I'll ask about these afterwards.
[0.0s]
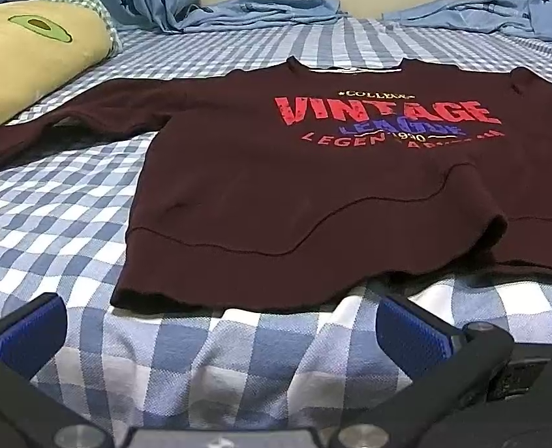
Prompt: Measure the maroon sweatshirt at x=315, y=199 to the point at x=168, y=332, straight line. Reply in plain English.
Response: That's roughly 0.163 m.

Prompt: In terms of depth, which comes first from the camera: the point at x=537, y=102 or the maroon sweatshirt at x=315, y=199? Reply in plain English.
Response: The maroon sweatshirt at x=315, y=199 is closest.

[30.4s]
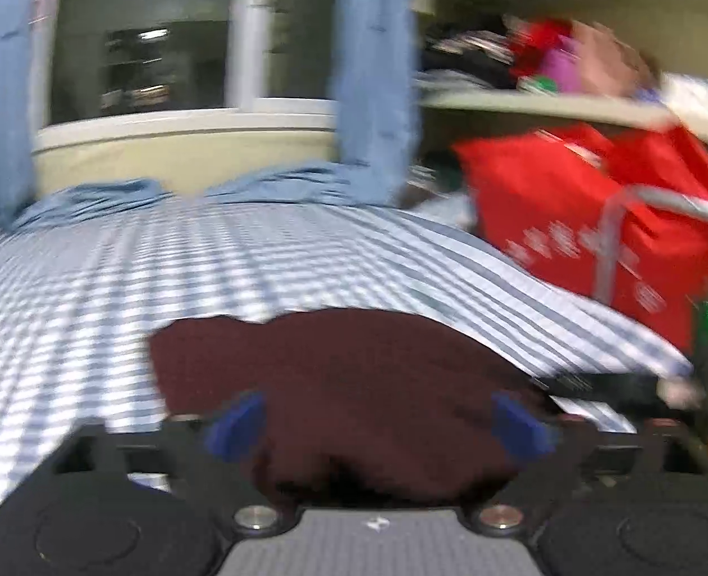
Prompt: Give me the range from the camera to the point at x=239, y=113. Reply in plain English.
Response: Maybe 1.414 m.

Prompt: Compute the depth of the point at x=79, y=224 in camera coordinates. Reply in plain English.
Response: Somewhere near 1.055 m.

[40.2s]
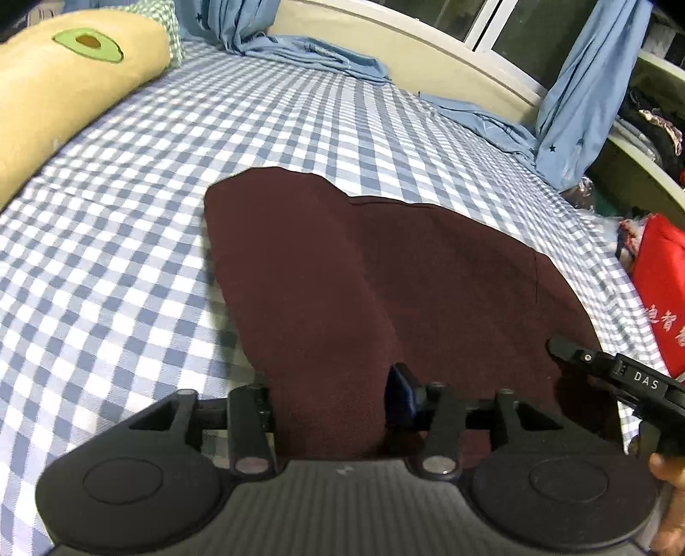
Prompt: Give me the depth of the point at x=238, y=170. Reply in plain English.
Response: It's about 0.298 m away.

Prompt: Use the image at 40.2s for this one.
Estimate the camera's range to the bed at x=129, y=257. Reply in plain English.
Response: Around 0.186 m.

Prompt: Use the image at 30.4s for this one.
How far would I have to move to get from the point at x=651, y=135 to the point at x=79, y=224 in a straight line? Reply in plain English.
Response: They're about 1.417 m apart.

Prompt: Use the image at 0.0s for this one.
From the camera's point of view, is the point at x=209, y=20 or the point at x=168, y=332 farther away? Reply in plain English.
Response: My answer is the point at x=209, y=20.

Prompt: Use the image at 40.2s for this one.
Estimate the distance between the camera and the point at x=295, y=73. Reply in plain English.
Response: I'd say 0.693 m.

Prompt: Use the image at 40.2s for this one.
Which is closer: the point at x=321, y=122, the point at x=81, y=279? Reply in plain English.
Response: the point at x=81, y=279

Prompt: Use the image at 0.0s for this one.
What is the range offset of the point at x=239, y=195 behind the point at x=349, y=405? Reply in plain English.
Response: 0.137 m farther.

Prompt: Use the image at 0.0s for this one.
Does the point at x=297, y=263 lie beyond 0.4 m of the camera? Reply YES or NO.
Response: NO

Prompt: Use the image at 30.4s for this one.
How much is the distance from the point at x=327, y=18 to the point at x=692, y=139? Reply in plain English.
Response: 1.479 m

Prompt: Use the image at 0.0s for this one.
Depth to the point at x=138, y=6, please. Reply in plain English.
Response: 1.392 m from the camera.

